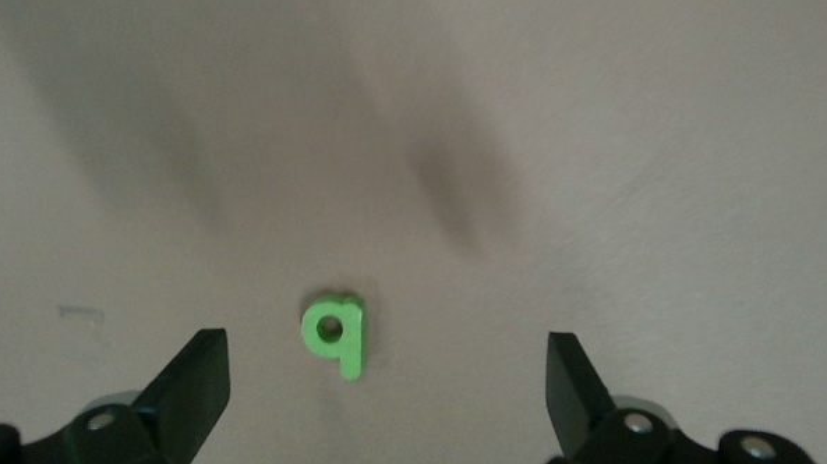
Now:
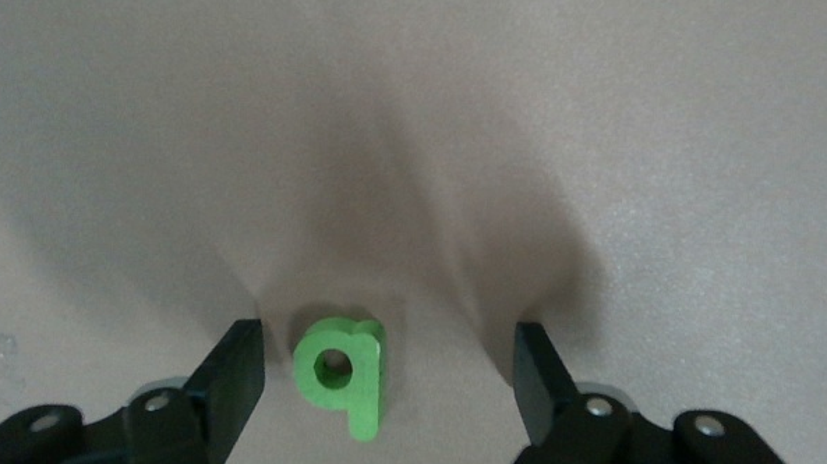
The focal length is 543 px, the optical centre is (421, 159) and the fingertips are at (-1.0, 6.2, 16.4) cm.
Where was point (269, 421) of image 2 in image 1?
[285, 368]
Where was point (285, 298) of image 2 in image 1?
[295, 281]
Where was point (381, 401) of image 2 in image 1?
[363, 351]
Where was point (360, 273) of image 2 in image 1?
[348, 263]
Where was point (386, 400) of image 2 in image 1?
[367, 350]
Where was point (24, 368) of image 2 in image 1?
[109, 334]
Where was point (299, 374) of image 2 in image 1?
[306, 333]
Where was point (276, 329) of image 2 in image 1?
[290, 303]
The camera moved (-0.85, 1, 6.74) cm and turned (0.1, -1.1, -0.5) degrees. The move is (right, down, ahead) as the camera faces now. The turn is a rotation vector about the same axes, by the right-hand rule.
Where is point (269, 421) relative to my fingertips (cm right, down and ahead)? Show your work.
Same point in image 1: (285, 368)
Lens distortion: small
With the camera's turn undone = (285, 368) rotated by (-0.1, 1.1, 0.5) degrees = (294, 367)
Disparity in y = 367 - 421 = -54 px
Pixels from centre = 367 - 159 = 208 px
Depth = (focal length · move down - pixels from centre · move ahead) / disparity = (543 · 1 - 208 · 6.74) / (-54) = (543 - 1401.92) / (-54) = -858.92 / (-54) = 15.9 cm
Right of the camera = (x - centre x) · depth / focal length = (269 - 421) · 15.9 / 543 = -4.5 cm
Down from the camera = (y - centre y) · depth / focal length = (421 - 159) · 15.9 / 543 = 7.7 cm
From the fingertips = (right, down, depth) - fingertips = (-4.5, 7.7, 15.9) - (-1.0, 6.2, 16.4) = (-3.5, 1.5, -0.5) cm
Between the fingers? maybe
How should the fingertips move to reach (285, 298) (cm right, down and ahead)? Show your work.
Same point in image 1: (295, 281)
Lens distortion: small
With the camera's turn undone = (295, 281) rotated by (-0.1, 1.1, 0.5) degrees = (305, 280)
Disparity in x = 305 - 285 = 20 px
Pixels from centre = 305 - 421 = -116 px
Depth = (focal length · move right - pixels from centre · move ahead) / disparity = (543 · (-0.85) - (-116) · 6.74) / 20 = (-461.55 - (-781.84)) / 20 = 320.29 / 20 = 16.0 cm
Right of the camera = (x - centre x) · depth / focal length = (285 - 421) · 16.0 / 543 = -4.0 cm
Down from the camera = (y - centre y) · depth / focal length = (298 - 159) · 16.0 / 543 = 4.1 cm
From the fingertips = (right, down, depth) - fingertips = (-4.0, 4.1, 16.0) - (-1.0, 6.2, 16.4) = (-3.0, -2.1, -0.4) cm
Between the fingers? no
